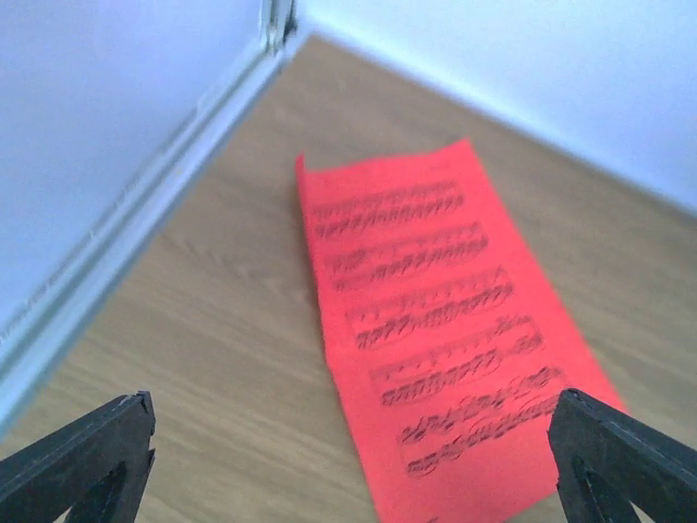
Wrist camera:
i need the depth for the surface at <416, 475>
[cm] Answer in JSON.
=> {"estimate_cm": 27}
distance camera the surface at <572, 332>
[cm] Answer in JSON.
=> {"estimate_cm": 36}
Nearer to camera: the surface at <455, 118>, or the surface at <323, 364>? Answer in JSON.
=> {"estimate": "surface at <323, 364>"}
